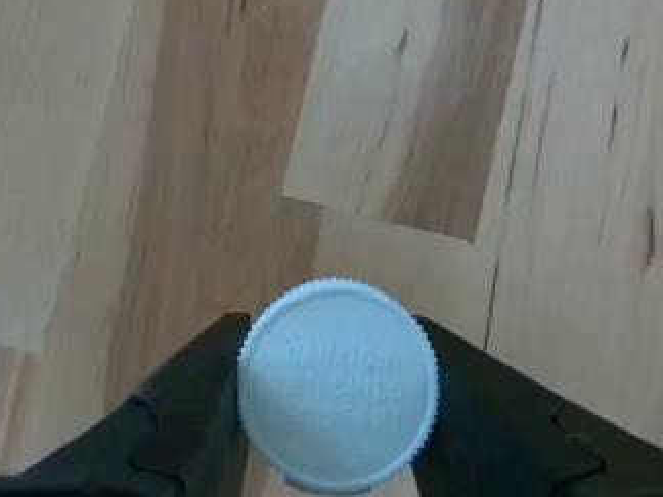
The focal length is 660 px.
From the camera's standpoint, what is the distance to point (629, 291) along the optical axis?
0.151 m

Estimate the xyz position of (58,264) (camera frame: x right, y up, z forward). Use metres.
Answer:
(-0.063, -0.004, 0.147)

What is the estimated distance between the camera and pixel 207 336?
93 mm

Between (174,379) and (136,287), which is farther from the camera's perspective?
(136,287)

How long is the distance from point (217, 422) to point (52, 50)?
0.380 ft

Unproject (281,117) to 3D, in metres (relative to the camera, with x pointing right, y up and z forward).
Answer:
(-0.012, 0.030, 0.150)

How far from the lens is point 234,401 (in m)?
0.082

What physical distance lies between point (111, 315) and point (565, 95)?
114 millimetres

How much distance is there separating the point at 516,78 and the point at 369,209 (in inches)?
1.75

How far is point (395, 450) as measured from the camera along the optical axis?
0.086m

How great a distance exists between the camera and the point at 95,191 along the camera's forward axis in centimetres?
14.8

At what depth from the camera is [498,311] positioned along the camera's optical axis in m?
0.150

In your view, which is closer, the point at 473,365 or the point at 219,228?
the point at 473,365

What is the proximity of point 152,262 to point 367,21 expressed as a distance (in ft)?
0.242

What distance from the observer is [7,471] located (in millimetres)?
145

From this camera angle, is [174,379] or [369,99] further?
[369,99]

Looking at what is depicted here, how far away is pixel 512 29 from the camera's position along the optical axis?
6.00 inches

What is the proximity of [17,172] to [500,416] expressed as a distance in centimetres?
12.3

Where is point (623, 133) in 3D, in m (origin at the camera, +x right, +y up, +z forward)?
(0.064, 0.026, 0.152)

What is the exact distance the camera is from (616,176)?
0.152m

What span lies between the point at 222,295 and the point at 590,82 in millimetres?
95
